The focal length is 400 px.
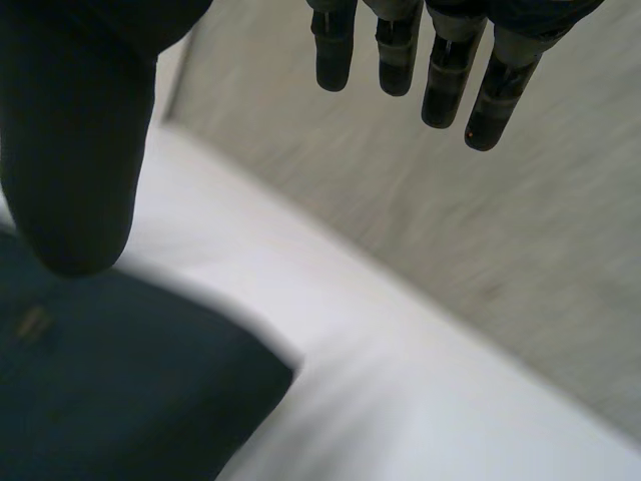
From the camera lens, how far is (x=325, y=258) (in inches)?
24.38

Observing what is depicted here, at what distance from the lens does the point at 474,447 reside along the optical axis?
36.6cm

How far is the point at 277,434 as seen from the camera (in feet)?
0.956

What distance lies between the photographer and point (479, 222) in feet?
1.925

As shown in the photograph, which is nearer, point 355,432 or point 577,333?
point 355,432

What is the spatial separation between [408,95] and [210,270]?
411mm

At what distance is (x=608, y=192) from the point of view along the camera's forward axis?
0.500 m

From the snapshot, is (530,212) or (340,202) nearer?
(530,212)

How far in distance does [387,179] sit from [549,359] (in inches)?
14.08

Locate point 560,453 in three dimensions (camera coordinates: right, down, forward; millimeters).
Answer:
(263, 233, 422)

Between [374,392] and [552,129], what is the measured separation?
42.0cm

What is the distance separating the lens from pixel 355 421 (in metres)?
0.332

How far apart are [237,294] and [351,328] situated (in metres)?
0.139

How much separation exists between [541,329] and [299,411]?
40.9cm

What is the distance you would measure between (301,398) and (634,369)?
458mm

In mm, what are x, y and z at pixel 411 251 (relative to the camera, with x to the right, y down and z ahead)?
(154, 22, 647)

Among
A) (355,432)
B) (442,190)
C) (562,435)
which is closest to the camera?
(355,432)

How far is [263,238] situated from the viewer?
58.4cm

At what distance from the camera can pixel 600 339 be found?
0.521 metres

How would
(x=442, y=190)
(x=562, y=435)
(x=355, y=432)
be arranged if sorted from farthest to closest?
(x=442, y=190)
(x=562, y=435)
(x=355, y=432)

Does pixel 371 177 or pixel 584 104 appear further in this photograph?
pixel 371 177

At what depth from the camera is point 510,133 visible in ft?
1.813

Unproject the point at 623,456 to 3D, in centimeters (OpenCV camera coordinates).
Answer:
(37.3, 26.7, 47.7)
